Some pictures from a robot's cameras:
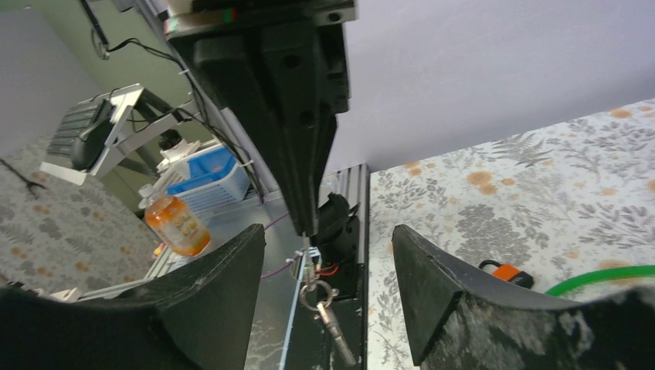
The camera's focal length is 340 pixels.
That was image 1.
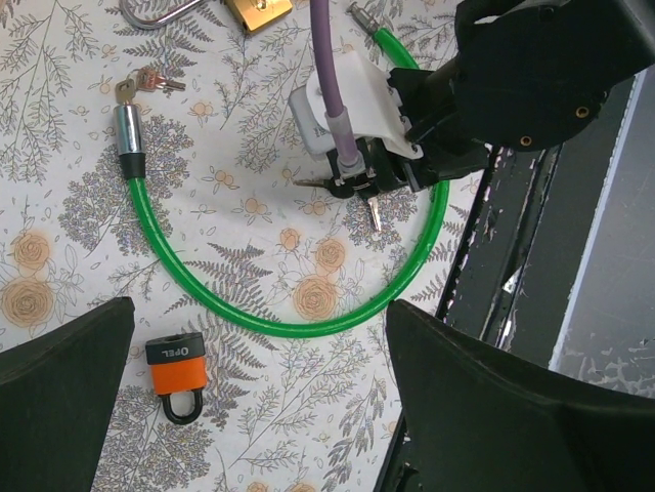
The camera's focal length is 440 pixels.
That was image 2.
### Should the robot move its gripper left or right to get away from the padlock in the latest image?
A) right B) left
A

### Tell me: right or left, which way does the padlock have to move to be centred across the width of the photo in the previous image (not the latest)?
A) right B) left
B

